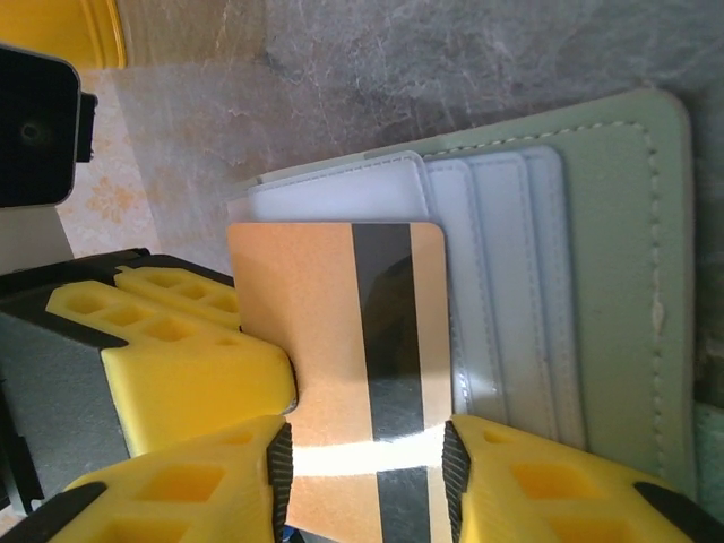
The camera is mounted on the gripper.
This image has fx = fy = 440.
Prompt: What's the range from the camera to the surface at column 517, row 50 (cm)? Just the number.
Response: 6.7

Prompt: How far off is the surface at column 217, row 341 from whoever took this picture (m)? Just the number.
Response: 0.104

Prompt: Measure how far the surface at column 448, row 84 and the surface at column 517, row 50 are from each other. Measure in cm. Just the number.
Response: 1.6

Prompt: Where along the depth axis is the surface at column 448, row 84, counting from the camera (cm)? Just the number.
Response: 8.0

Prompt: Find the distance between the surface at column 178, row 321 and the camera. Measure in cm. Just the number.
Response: 11.0

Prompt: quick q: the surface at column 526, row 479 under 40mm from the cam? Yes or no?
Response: No

